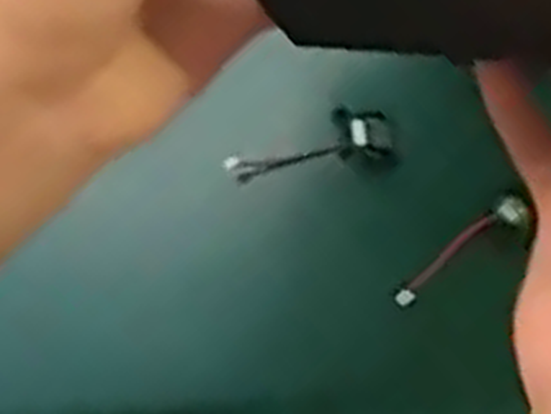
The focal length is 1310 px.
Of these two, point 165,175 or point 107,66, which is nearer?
point 107,66

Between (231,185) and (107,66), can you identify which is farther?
(231,185)

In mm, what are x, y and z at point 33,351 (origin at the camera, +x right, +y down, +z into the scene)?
(-92, 54, 527)

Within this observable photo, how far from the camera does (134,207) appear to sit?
52.8 cm

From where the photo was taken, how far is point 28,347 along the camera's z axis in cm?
52.7

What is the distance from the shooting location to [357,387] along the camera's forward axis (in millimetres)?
513

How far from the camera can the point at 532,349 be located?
33.0 cm

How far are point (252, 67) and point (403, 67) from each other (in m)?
0.059

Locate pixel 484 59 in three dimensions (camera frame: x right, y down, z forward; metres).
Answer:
(0.063, -0.044, 0.390)

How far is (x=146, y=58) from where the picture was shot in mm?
355

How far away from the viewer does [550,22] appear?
15.13 inches

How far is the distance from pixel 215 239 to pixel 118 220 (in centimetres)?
3.8

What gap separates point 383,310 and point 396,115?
0.249 ft

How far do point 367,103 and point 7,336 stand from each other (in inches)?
6.46

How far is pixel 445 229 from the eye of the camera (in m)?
0.503

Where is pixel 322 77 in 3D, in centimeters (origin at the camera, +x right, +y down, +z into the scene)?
(1.9, -5.1, 51.7)

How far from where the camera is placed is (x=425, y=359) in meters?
0.504

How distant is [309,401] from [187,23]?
0.658 feet

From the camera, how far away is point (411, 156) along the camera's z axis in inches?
20.06

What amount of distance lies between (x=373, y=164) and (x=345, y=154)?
12 mm
